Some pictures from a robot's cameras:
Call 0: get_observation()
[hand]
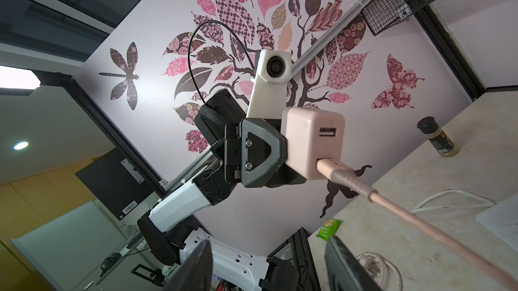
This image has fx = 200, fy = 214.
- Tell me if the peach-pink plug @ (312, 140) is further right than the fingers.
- Yep
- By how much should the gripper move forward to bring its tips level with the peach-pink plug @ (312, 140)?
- 4.6 cm
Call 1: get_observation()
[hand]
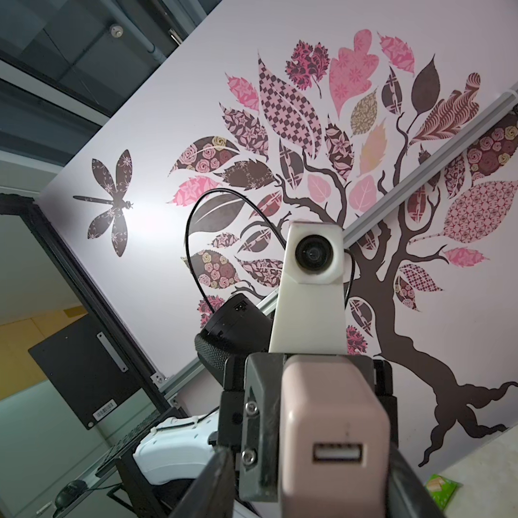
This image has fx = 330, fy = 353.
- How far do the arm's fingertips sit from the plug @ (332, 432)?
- 2.5 cm
